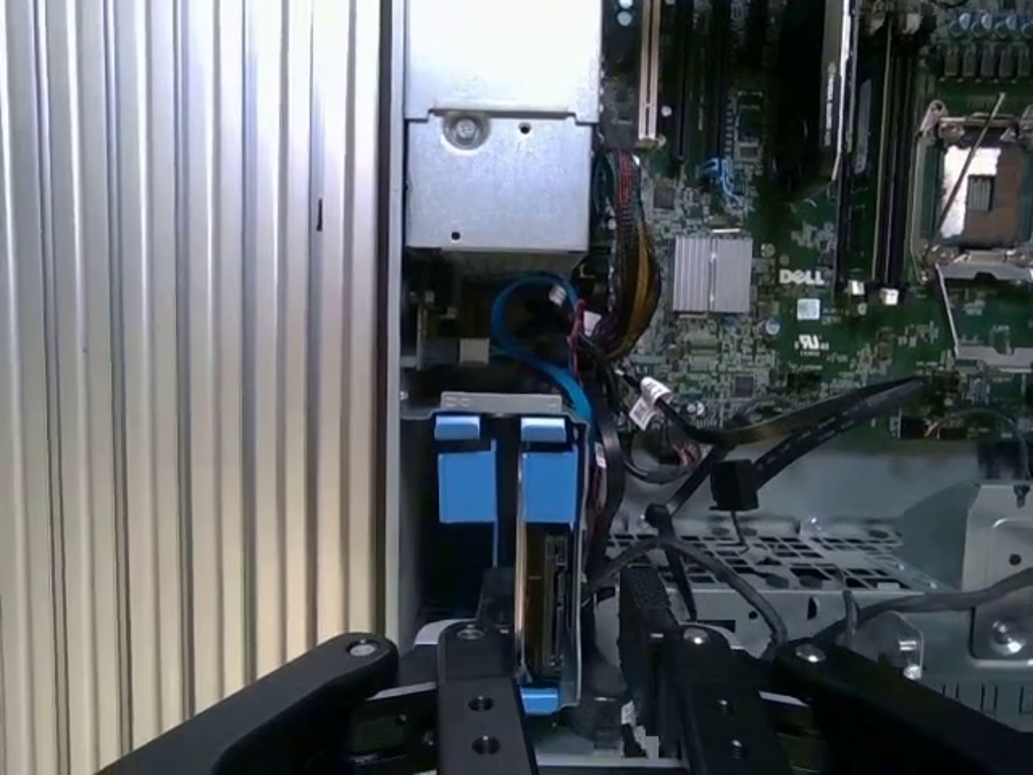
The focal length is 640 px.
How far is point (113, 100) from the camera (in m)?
0.37
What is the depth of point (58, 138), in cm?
36.8
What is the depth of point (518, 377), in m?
0.28
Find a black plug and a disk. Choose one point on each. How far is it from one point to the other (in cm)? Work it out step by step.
Black plug: pixel (730, 481), depth ≈ 17.7 cm
Disk: pixel (549, 603), depth ≈ 24.4 cm
Difference across the image ≈ 7.3 cm
Depth difference = 24.4 - 17.7 = 6.7 cm
Straight-line distance = √(difference across the image² + depth difference²) = √(7.3² + 6.7²) = 9.9 cm
